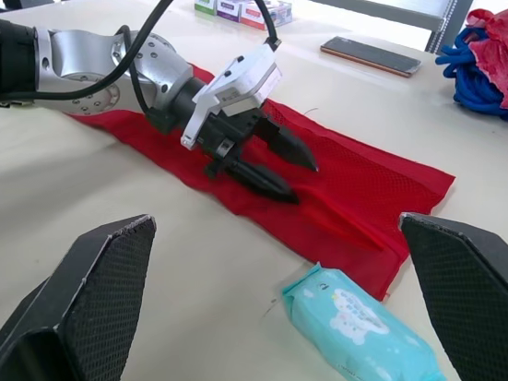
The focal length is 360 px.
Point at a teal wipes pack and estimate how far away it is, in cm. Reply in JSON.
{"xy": [373, 350], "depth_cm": 20.0}
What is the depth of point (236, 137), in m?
0.29
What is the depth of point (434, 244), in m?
0.08
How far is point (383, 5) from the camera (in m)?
0.76
